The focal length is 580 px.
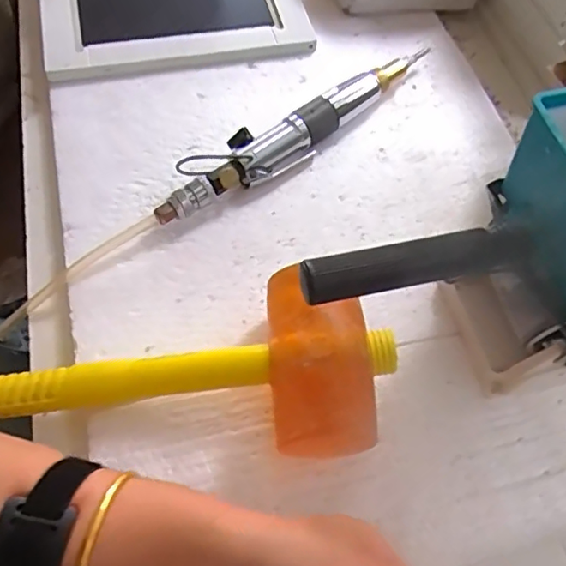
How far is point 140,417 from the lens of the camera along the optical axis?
390 mm

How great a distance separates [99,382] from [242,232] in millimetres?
162

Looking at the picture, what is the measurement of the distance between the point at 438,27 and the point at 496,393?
0.400 meters

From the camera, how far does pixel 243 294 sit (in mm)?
434

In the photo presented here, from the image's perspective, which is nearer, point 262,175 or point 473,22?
point 262,175

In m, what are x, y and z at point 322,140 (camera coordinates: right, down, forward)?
(0.035, -0.127, 0.510)

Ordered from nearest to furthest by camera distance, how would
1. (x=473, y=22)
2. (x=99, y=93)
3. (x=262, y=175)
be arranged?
(x=262, y=175) → (x=99, y=93) → (x=473, y=22)

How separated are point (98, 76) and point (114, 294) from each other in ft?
0.766

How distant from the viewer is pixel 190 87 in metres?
0.551

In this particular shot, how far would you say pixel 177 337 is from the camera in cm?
41.6

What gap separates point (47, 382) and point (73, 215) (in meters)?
0.152

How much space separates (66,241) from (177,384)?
159 mm

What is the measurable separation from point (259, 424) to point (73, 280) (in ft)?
0.582

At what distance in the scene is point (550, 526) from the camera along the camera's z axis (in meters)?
0.365

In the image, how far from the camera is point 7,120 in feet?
2.053

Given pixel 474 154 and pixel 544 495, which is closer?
pixel 544 495

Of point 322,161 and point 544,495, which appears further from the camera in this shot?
point 322,161

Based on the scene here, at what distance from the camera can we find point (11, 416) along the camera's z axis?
1.227 ft

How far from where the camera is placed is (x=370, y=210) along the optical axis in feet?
1.583

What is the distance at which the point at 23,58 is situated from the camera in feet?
1.867

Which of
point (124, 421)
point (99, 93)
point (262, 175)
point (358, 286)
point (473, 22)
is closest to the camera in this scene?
point (358, 286)

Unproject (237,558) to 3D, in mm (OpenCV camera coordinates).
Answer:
(-21, 127, 265)

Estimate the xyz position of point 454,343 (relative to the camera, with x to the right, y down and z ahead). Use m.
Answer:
(0.127, 0.045, 0.425)
